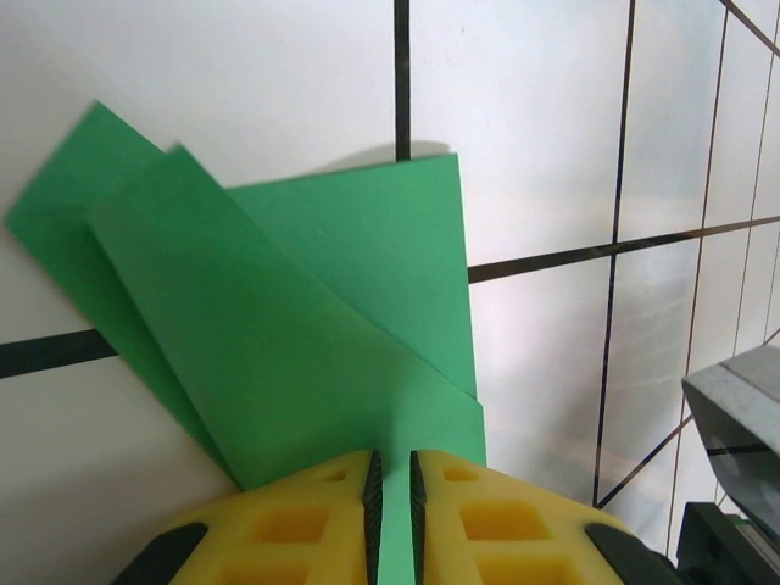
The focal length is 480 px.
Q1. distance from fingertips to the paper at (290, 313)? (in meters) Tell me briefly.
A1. The gap between the jaw tips and the paper at (290, 313) is about 0.039 m.

